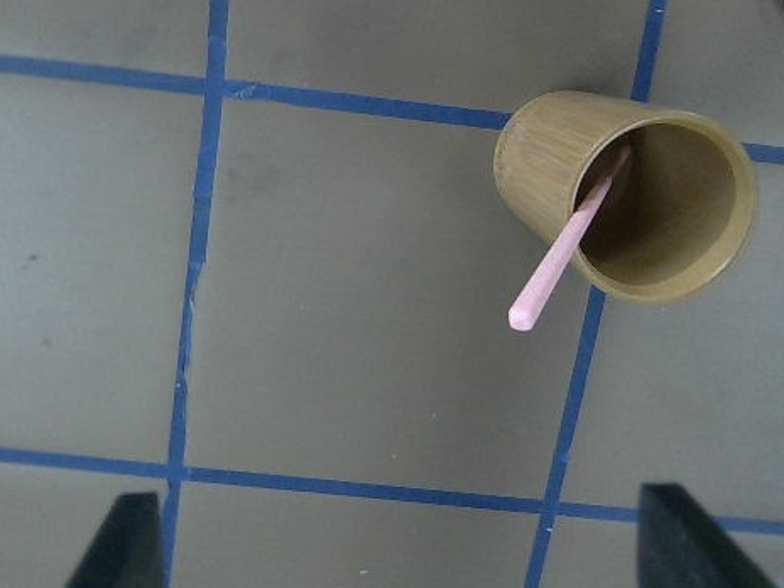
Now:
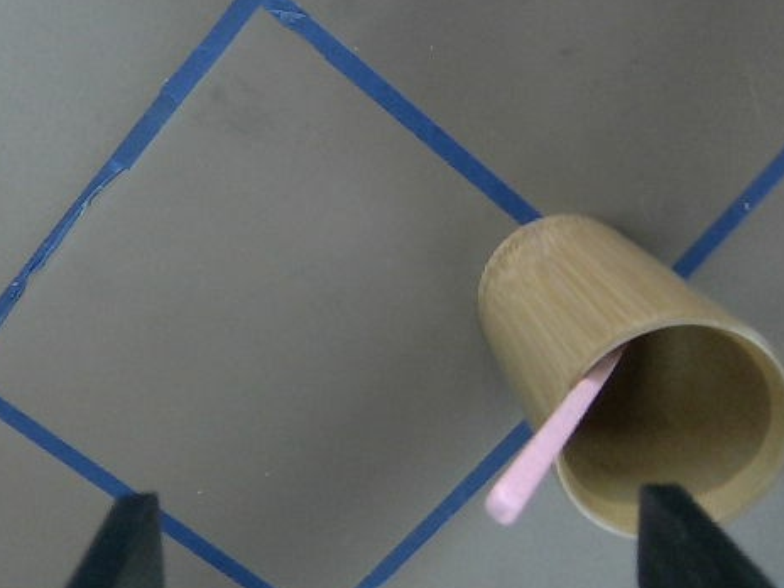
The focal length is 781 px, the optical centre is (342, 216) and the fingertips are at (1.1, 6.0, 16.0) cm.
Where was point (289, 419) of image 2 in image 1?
[424, 366]
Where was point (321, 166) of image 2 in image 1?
[333, 178]
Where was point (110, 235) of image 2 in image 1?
[220, 314]
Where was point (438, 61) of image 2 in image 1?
[367, 56]
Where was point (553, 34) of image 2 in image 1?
out of view
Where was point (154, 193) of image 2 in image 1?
[232, 267]
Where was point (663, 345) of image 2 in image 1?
[648, 150]
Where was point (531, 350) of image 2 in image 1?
[540, 215]
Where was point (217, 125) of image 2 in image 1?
[244, 196]
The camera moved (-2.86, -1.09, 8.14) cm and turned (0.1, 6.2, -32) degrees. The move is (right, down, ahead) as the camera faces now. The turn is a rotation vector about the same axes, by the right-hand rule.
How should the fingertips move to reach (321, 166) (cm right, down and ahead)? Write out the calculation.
Match in image 1: (333, 178)
Lens distortion: small
Without the rotation = (333, 178) rotated by (-0.1, -6.2, 32) degrees = (274, 157)
Parallax in x = 274 - 321 = -47 px
Pixels from centre = 274 - 342 = -68 px
Depth = (focal length · move right - pixels from centre · move ahead) / parallax = (781 · (-2.86) - (-68) · 8.14) / (-47) = (-2233.66 - (-553.52)) / (-47) = -1680.14 / (-47) = 35.7 cm
Right of the camera = (x - centre x) · depth / focal length = (321 - 342) · 35.7 / 781 = -1.0 cm
Down from the camera = (y - centre y) · depth / focal length = (166 - 216) · 35.7 / 781 = -2.3 cm
Offset = (right, down, depth) - fingertips = (-1.0, -2.3, 35.7) - (1.1, 6.0, 16.0) = (-2.1, -8.3, 19.7) cm
Between the fingers? no
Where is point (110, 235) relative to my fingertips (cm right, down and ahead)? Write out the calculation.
Match in image 1: (220, 314)
Lens distortion: small
Without the rotation = (220, 314) rotated by (-0.1, -6.2, 32) degrees = (101, 213)
Parallax in y = 213 - 235 = -22 px
Pixels from centre = 213 - 216 = -3 px
Depth = (focal length · move down - pixels from centre · move ahead) / parallax = (781 · (-1.09) - (-3) · 8.14) / (-22) = (-851.29 - (-24.42)) / (-22) = -826.87 / (-22) = 37.6 cm
Right of the camera = (x - centre x) · depth / focal length = (110 - 342) · 37.6 / 781 = -11.2 cm
Down from the camera = (y - centre y) · depth / focal length = (235 - 216) · 37.6 / 781 = 0.9 cm
Offset = (right, down, depth) - fingertips = (-11.2, 0.9, 37.6) - (1.1, 6.0, 16.0) = (-12.3, -5.1, 21.6) cm
Between the fingers? no
